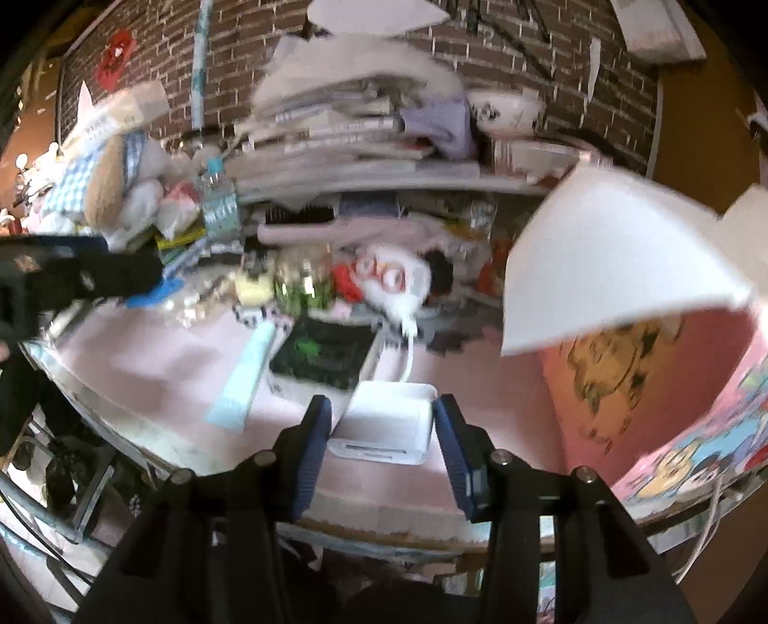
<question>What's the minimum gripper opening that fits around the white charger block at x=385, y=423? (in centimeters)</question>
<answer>Probably around 3.7 centimeters.</answer>
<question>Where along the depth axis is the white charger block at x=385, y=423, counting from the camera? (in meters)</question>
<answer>I'd estimate 0.116 meters.</answer>
